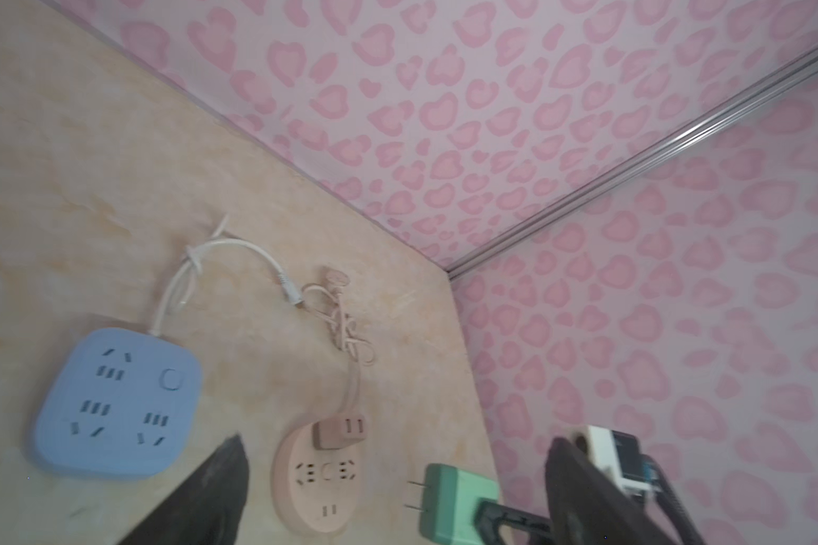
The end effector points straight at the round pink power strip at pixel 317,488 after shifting 7.9 centimeters to the left and 27.4 centimeters down.
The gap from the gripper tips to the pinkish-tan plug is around 29.4 centimeters.
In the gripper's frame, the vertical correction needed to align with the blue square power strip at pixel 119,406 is 12.7 centimeters down.
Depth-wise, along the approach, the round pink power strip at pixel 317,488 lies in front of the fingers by 16.0 centimeters.
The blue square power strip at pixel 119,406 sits 27.5 centimeters from the gripper's fingertips.
